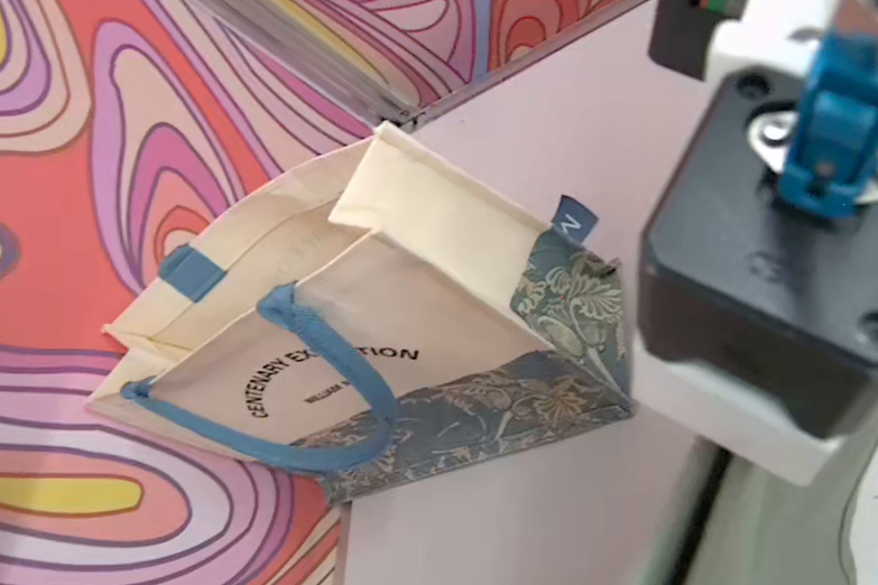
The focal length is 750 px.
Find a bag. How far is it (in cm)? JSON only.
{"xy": [375, 336], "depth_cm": 48.4}
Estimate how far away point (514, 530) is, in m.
0.578
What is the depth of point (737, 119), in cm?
9.6
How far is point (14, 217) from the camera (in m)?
0.581
